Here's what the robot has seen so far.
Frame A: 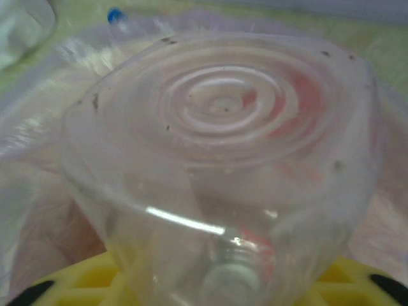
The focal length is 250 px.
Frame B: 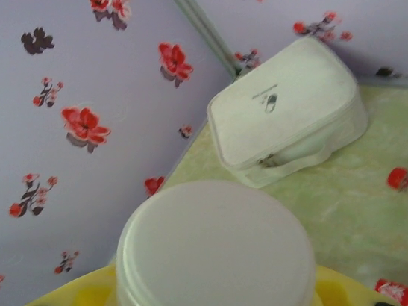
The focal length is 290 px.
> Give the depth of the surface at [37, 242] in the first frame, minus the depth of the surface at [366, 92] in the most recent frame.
-0.363 m
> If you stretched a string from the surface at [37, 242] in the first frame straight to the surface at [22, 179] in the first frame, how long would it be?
0.048 m
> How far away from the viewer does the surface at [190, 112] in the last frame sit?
0.815 m
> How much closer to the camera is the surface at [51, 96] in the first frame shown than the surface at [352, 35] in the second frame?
0.390 m
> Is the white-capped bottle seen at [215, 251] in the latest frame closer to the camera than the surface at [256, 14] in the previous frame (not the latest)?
Yes
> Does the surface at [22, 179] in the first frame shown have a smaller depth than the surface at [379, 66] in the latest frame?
Yes
